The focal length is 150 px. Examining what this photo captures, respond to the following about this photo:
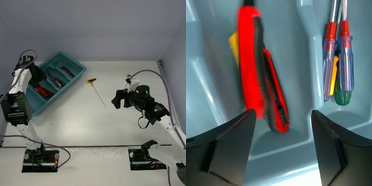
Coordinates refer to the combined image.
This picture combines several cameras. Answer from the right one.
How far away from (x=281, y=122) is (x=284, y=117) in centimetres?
1.0

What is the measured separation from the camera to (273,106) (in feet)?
0.756

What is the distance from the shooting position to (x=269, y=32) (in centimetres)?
19.6

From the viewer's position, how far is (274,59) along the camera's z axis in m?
0.210

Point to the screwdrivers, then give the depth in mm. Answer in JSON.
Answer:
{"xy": [346, 66], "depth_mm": 226}

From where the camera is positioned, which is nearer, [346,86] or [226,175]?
[226,175]

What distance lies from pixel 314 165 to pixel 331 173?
155 mm

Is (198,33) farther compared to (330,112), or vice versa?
(330,112)

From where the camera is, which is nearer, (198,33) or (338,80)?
(198,33)

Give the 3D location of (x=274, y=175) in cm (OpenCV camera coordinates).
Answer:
(-0.6, 11.9, 21.5)

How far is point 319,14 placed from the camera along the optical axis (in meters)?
0.209

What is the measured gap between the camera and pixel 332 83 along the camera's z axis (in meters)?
0.246

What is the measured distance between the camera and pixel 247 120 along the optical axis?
12.5cm

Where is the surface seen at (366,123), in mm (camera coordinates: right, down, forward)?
(156, 55, 258)

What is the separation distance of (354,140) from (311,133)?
0.579ft

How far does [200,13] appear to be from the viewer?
159 mm

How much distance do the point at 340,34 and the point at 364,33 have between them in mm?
34

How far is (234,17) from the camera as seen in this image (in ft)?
0.607
